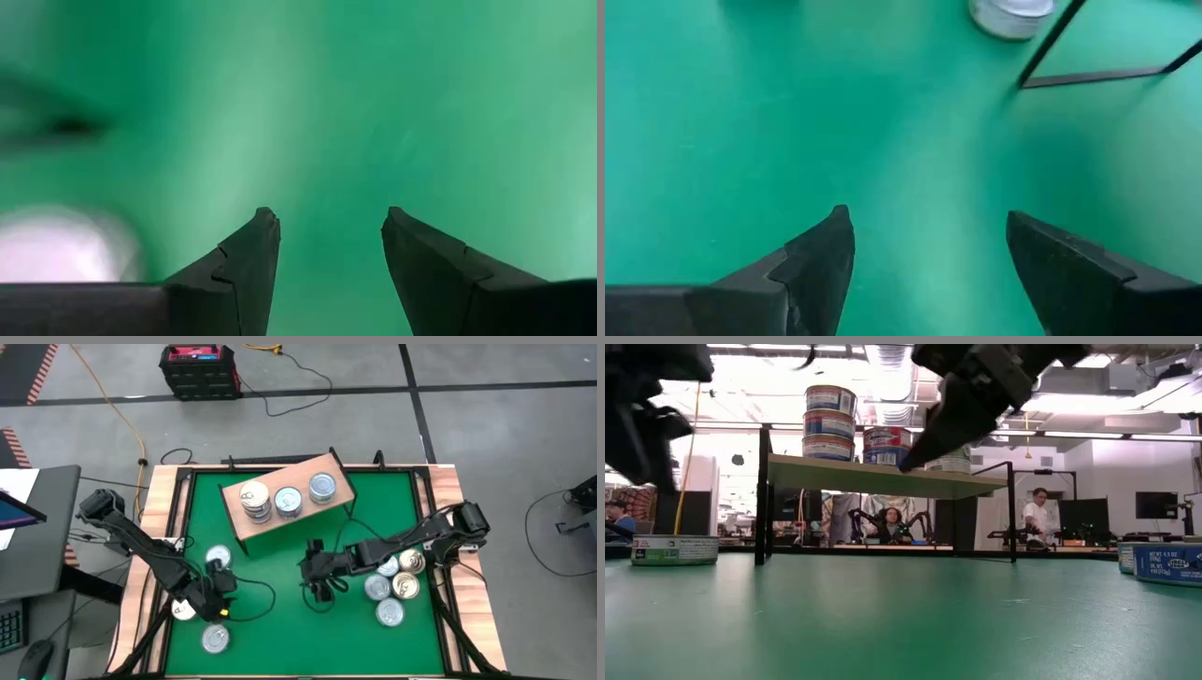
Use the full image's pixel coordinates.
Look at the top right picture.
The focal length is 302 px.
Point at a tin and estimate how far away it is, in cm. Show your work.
Position in the image: (1010, 14)
Edge pixels: (974, 19), (1047, 19)
Apparent size = 1047 - 974 = 73 px
Actual size: about 7.3 cm
Depth = focal length * actual size / apparent size = 302 * 7.3 / 73 = 30.2 cm
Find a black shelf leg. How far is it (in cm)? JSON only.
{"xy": [1052, 42], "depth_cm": 23.8}
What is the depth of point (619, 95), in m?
0.226
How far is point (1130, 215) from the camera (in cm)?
25.0
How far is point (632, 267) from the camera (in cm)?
18.2
